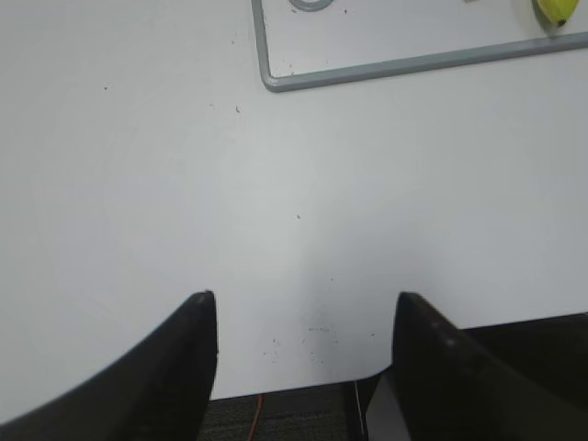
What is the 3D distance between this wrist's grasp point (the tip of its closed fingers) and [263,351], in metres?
0.22

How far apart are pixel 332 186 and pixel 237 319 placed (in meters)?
0.12

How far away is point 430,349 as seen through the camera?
9.1cm

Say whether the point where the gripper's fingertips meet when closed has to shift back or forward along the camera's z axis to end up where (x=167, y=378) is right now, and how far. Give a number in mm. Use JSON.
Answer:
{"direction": "back", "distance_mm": 39}

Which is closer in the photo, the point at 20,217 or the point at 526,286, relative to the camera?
the point at 526,286

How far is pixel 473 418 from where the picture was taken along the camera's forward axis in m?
0.07

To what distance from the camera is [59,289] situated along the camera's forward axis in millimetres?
343

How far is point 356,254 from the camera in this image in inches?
12.97

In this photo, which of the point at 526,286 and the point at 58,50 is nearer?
the point at 526,286

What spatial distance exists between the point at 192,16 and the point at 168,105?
0.07m

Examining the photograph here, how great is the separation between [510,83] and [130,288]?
320mm

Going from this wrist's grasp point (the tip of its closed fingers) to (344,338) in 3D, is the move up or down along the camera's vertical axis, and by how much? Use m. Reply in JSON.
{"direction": "down", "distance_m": 0.063}

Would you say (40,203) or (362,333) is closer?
(362,333)

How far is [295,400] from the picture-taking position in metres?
0.92

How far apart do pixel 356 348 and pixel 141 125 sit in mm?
233

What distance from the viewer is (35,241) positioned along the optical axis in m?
0.35

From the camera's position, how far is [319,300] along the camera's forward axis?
0.33 m

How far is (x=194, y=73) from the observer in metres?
0.35

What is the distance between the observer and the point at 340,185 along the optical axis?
336 millimetres

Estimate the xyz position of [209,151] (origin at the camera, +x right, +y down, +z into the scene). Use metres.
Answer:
(-0.067, -0.041, 0.346)

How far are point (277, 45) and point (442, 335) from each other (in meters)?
0.30

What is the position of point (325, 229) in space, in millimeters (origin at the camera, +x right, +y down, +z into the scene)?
(21, 18, 333)

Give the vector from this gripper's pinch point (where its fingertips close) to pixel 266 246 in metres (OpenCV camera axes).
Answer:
(-0.024, -0.002, 0.215)

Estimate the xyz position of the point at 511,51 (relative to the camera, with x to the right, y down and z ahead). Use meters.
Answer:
(0.156, -0.111, 0.331)

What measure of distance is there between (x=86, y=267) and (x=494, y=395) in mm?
331
